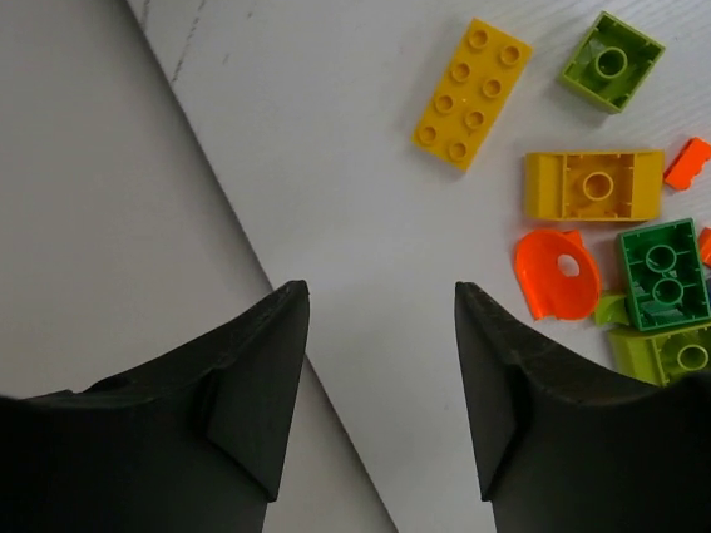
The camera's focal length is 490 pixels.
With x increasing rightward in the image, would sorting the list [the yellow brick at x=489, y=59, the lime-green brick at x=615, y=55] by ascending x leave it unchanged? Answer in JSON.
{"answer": "yes"}
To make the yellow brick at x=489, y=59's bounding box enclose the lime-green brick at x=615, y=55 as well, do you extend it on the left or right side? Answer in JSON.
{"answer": "right"}
